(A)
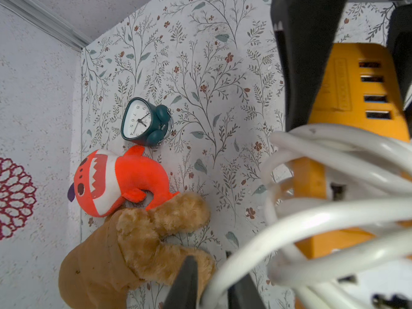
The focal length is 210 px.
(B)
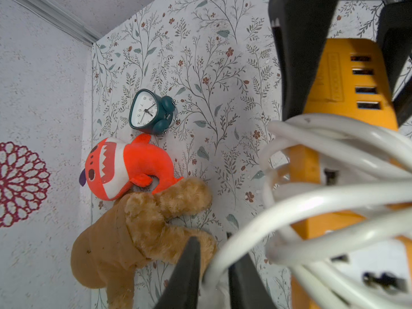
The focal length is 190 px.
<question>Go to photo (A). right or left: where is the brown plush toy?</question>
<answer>left</answer>
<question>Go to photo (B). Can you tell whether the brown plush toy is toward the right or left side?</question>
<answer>left</answer>
